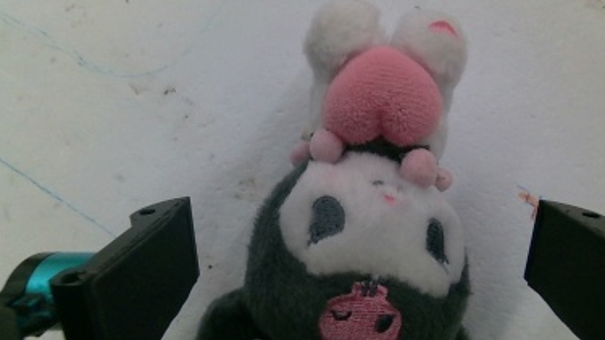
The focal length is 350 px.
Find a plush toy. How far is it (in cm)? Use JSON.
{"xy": [386, 81], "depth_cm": 8.6}
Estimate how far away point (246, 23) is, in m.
0.153
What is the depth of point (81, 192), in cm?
14.2
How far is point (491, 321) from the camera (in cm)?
12.5
